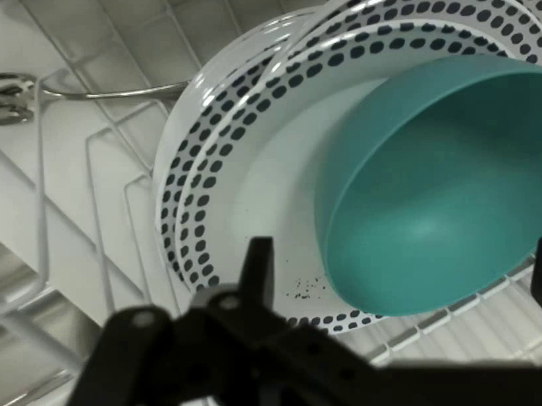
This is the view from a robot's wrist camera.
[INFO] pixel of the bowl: x=459, y=179
